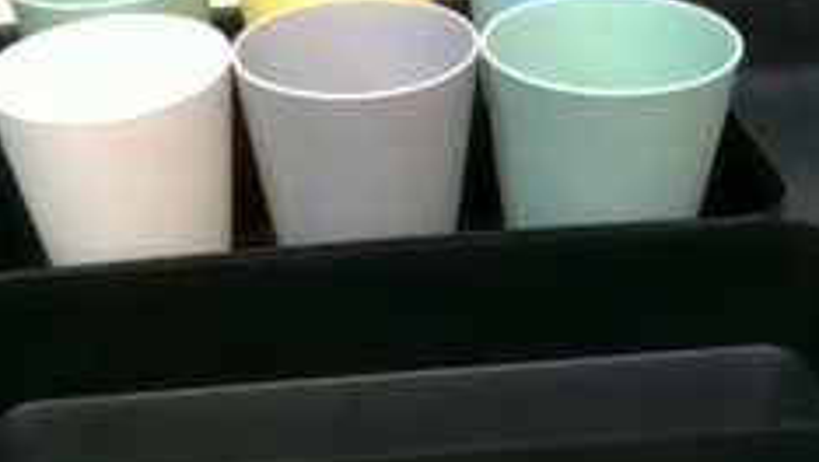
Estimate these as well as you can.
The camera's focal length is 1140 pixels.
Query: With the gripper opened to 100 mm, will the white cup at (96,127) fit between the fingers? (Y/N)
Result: Y
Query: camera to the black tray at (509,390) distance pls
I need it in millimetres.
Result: About 355 mm
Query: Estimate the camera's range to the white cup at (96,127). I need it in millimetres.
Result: About 336 mm
